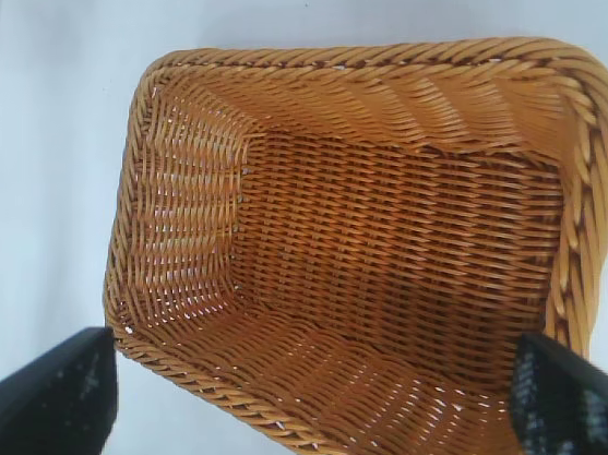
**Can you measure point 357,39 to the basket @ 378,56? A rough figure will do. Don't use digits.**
eleven centimetres

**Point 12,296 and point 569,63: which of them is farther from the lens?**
point 12,296

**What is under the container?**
A pale, plain surface

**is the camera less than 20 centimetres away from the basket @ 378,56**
no

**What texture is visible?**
The brown container has a woven, wicker-like texture with a braided rim.

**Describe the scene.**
An empty brown wicker basket sits on a plain, pale surface, seen from above. Two dark, blurry gripper fingers show at the lower left and lower right edges of the view.

